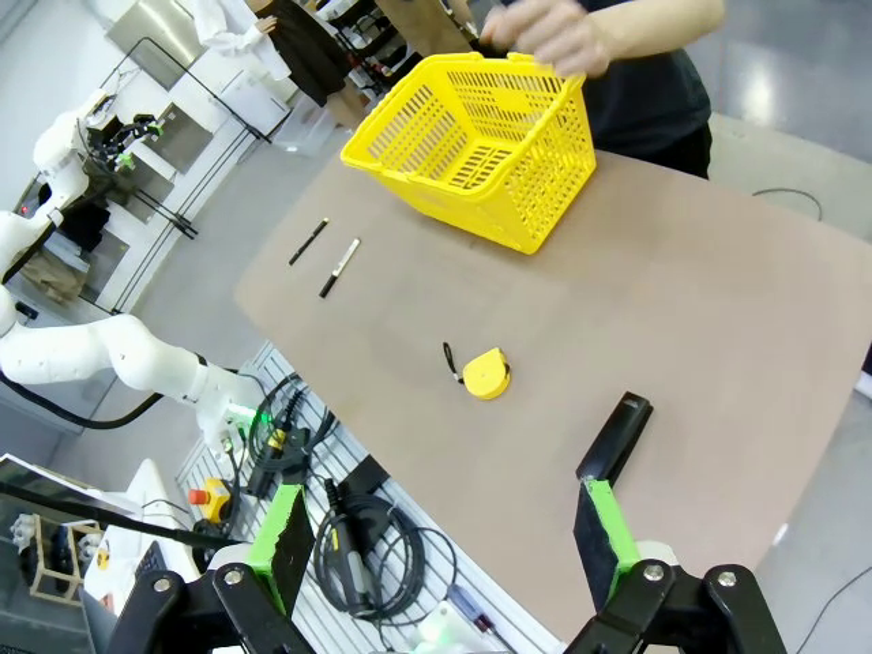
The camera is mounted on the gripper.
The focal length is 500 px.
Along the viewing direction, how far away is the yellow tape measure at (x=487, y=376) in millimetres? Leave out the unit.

640

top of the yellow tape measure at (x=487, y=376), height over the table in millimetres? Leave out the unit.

24

